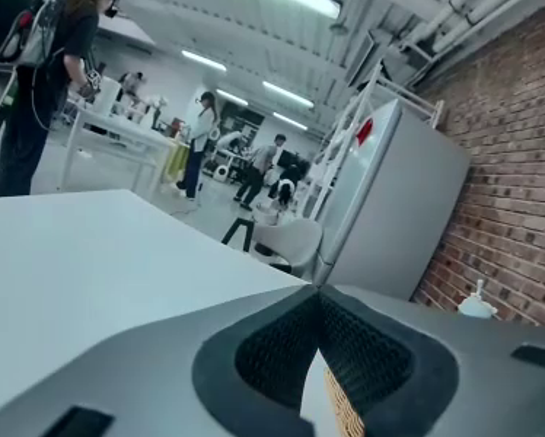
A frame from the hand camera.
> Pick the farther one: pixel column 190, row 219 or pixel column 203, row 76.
It would be pixel column 203, row 76.
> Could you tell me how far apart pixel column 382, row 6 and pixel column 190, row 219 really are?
Roughly 3.15 m in a straight line.
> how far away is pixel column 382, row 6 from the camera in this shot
Roughly 1.40 m from the viewpoint.
